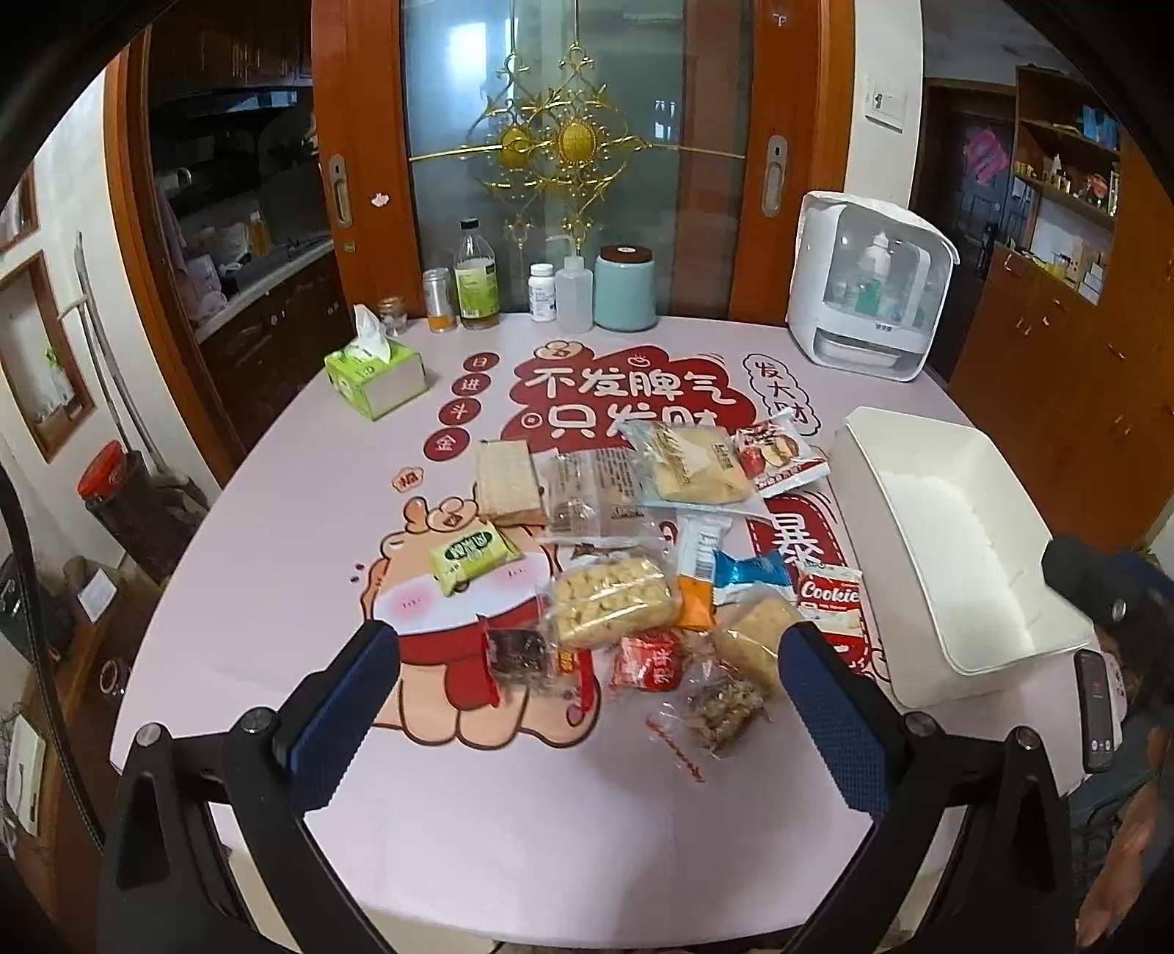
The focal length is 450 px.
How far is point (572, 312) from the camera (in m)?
0.707
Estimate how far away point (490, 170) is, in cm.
63.2
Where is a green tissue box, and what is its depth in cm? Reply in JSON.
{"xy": [373, 385], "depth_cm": 52.2}
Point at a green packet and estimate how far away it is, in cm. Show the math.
Location: (483, 548)
Edges: (434, 573), (504, 535)
Apparent span = √((504 − 434)² + (573 − 535)²) = 80 px
Real span ≈ 7.0 cm
Depth = focal length × real span / apparent span = 450 × 7.0 / 80 = 39.4 cm
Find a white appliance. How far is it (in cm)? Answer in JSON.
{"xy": [870, 279], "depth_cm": 56.5}
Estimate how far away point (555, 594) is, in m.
0.344
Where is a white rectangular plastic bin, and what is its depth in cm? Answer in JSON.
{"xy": [947, 534], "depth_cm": 40.2}
